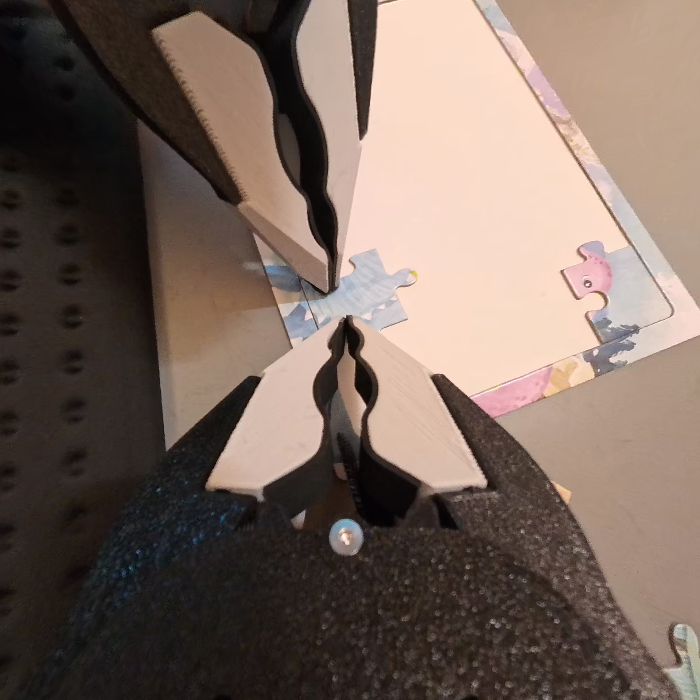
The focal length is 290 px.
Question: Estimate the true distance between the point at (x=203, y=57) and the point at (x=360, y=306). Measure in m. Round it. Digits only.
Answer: 0.11

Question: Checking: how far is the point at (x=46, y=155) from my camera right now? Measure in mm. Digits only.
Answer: 148

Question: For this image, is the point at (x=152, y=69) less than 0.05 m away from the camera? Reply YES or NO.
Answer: NO

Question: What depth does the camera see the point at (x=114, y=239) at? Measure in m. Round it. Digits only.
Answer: 0.15

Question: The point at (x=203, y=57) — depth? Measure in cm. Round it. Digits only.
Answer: 7

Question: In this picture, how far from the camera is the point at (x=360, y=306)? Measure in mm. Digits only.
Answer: 159

